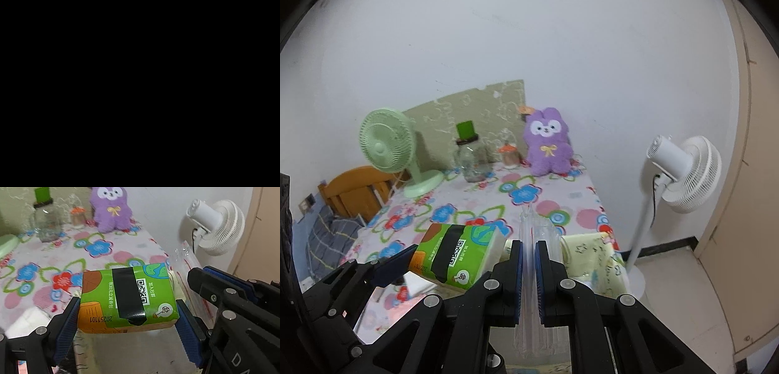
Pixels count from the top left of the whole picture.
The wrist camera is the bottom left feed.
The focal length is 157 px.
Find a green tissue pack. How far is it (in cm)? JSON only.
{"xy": [127, 297], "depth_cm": 10.9}
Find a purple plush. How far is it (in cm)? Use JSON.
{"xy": [112, 206], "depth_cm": 51.3}
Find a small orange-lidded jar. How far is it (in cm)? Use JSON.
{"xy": [78, 216], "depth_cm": 53.5}
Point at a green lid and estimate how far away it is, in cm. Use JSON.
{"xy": [42, 194], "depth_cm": 41.5}
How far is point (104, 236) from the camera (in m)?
0.516
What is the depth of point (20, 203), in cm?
50.2
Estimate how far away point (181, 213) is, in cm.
76.8
